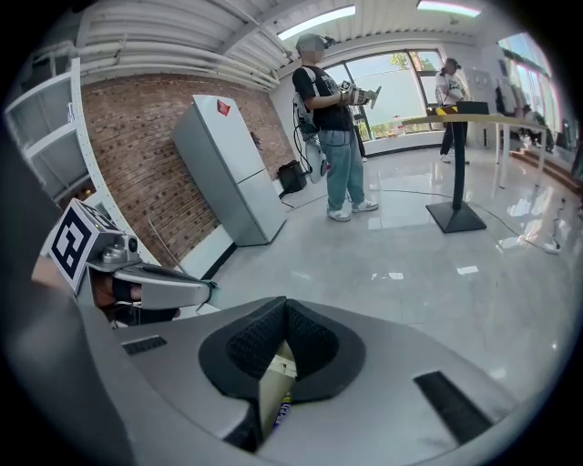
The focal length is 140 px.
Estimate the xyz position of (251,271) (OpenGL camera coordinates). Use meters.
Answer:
(-0.318, -0.346, -1.152)

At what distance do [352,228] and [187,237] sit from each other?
5.064 feet

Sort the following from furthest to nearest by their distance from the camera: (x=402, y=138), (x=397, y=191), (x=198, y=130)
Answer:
(x=402, y=138)
(x=397, y=191)
(x=198, y=130)

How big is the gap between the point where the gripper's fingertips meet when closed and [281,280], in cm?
88.3

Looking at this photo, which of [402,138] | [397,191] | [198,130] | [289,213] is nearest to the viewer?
[198,130]

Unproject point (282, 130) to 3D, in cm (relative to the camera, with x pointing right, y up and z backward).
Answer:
(-14.3, 261.6, -307.0)

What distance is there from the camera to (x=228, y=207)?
125.8cm

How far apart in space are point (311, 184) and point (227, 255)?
80.93 inches

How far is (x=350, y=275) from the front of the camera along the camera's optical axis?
2.477 feet

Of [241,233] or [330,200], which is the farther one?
[241,233]

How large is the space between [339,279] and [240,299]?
2.317 feet

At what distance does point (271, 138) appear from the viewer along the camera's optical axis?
8.580 feet

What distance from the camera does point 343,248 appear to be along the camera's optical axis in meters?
0.952

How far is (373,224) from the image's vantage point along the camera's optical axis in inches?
39.87

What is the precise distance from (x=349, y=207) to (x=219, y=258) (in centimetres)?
152.8

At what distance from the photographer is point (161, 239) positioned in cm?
92.1

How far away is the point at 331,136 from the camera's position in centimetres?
83.3

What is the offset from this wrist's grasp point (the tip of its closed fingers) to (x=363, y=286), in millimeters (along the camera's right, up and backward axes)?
(414, -240, -553)

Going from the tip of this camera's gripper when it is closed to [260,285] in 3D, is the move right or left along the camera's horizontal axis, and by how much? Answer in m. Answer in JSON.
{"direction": "left", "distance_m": 0.206}

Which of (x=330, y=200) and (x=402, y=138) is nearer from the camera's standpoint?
(x=330, y=200)

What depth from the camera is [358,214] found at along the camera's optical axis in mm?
1205

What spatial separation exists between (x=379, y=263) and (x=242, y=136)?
4.984 ft

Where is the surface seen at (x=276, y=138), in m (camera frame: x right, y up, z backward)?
(-0.271, 2.128, -2.776)

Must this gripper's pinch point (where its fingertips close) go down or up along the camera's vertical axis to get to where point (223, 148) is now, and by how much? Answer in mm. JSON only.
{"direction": "up", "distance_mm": 720}

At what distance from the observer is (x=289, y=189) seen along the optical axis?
8.781ft

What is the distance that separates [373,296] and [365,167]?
2521 millimetres
